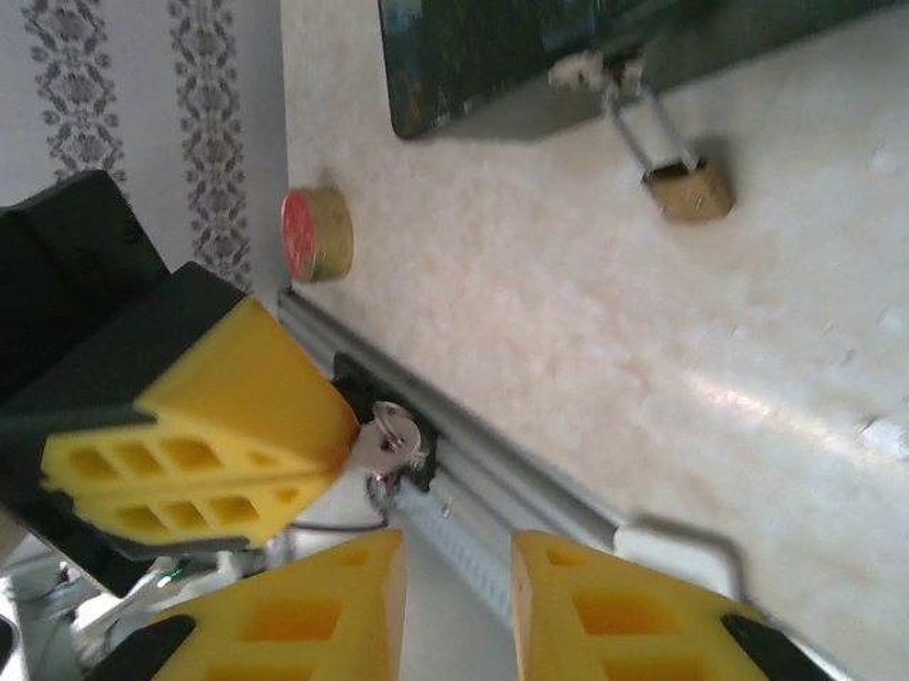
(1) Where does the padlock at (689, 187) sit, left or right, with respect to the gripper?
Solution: Right.
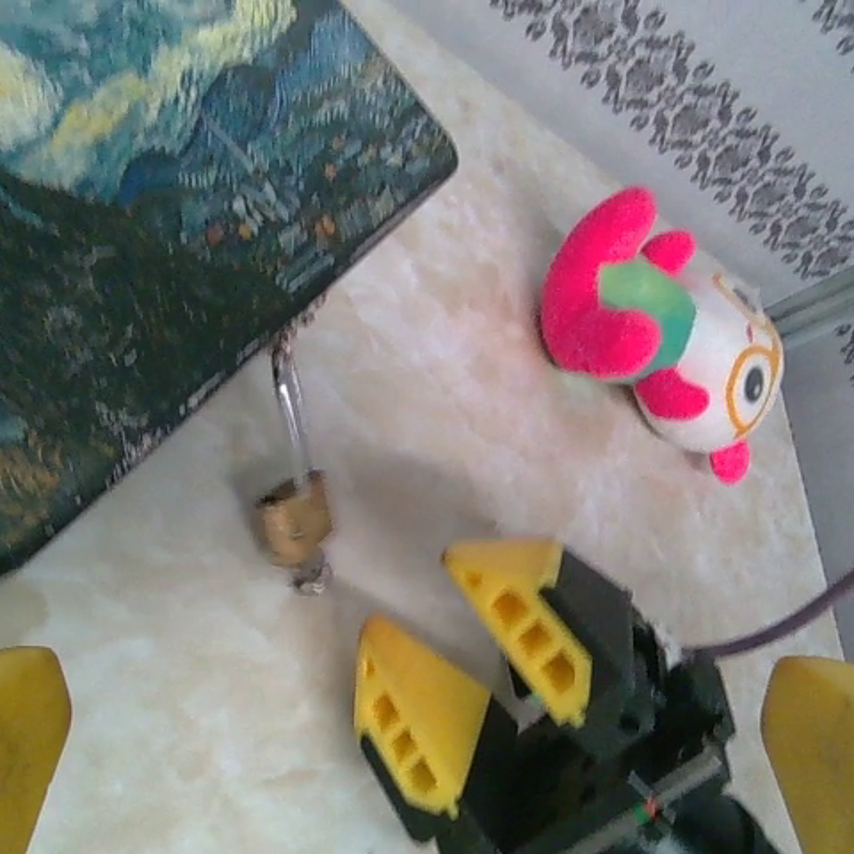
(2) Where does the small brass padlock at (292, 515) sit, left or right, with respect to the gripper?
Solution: Left.
